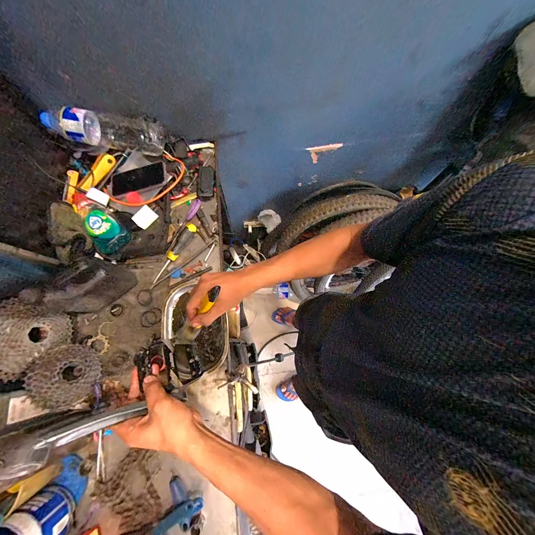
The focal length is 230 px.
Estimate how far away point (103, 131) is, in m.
0.551
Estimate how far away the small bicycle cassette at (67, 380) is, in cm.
49.1
